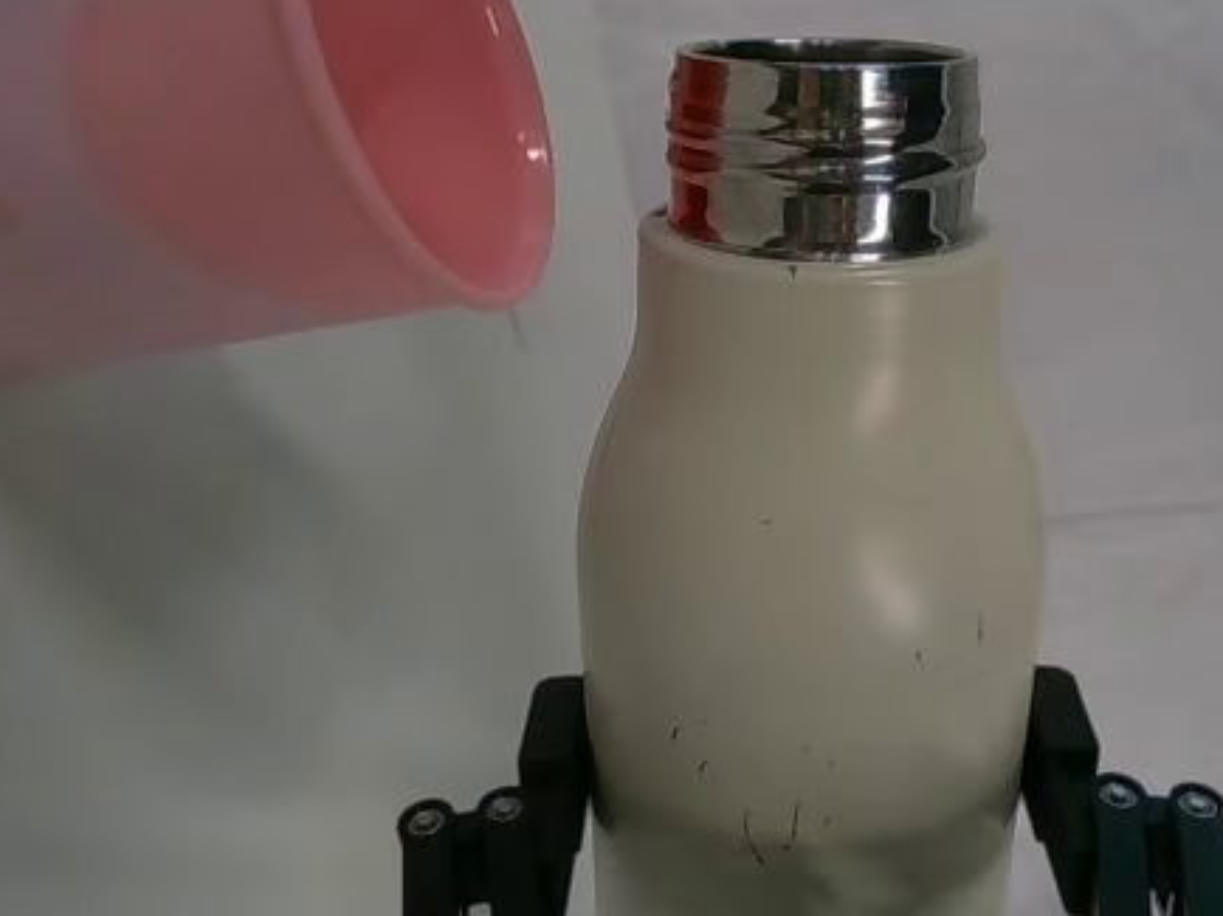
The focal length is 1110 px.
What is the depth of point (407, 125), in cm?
18.1
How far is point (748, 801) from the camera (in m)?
0.14
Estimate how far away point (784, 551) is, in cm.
13.5
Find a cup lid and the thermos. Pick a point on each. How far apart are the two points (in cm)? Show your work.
Cup lid: pixel (824, 164), depth ≈ 12.6 cm
Thermos: pixel (810, 559), depth ≈ 13.5 cm
Difference across the image ≈ 4.6 cm
Depth difference = 13.5 − 12.6 = 0.9 cm
Distance = √(difference across the image² + depth difference²) = √(4.6² + 0.9²) = 4.7 cm
